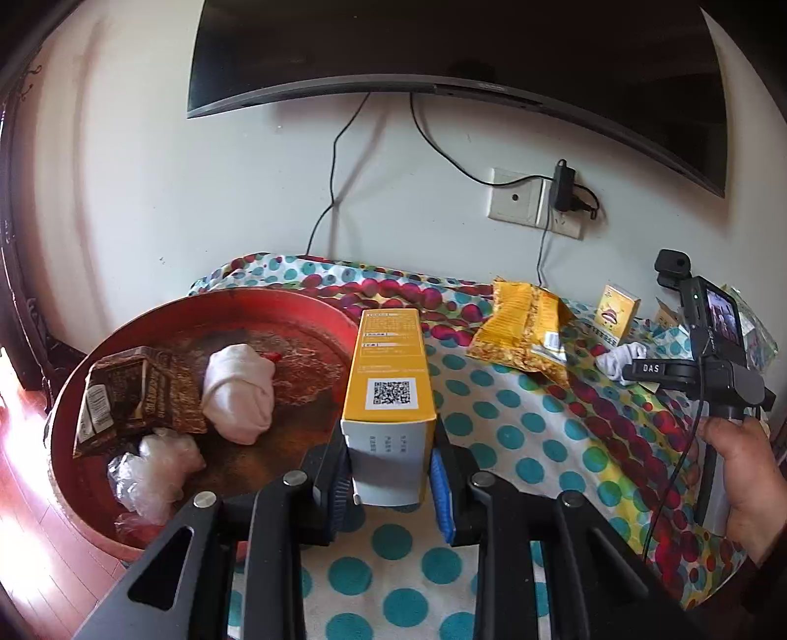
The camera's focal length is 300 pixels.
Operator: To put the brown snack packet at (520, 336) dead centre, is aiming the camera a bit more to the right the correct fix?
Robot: yes
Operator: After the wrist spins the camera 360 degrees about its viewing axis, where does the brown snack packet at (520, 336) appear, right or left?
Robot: right
